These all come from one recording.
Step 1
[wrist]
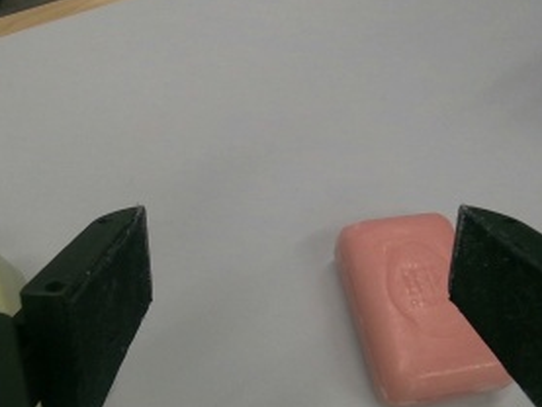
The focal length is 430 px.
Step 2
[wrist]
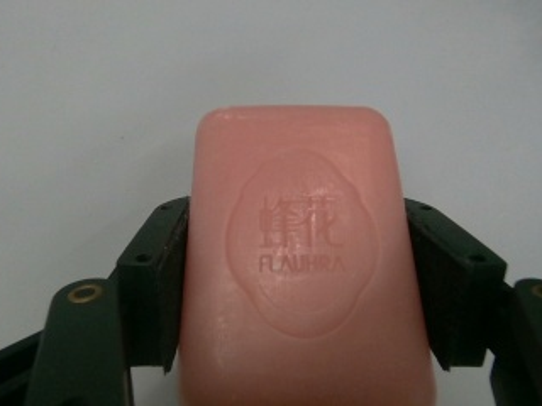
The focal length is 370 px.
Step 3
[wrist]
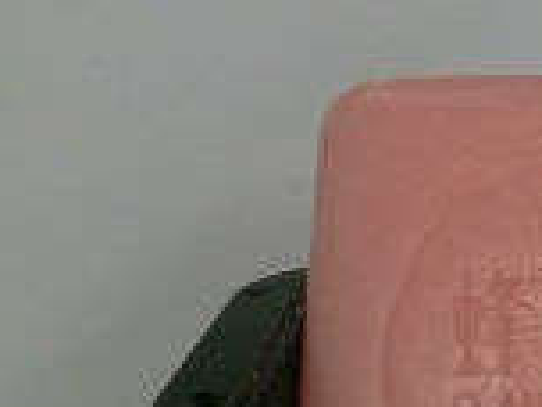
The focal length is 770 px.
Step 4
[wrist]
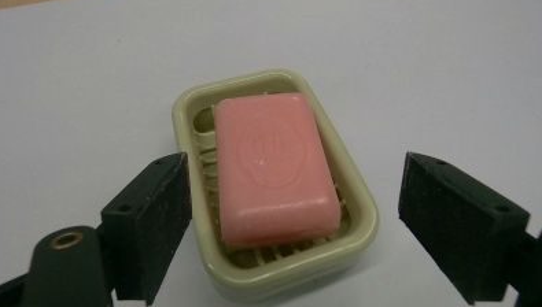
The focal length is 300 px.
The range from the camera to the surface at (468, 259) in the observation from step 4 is seven centimetres.
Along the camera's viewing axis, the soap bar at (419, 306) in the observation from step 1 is seventeen centimetres out.
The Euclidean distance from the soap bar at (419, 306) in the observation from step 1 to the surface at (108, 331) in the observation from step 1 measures thirteen centimetres.
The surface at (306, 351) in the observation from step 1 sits eighteen centimetres from the camera.
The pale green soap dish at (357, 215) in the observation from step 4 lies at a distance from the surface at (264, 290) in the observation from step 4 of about five centimetres.
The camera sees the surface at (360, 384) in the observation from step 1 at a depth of seventeen centimetres.
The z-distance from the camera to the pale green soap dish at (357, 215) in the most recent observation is fourteen centimetres.
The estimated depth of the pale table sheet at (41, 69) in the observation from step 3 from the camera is twenty-two centimetres.
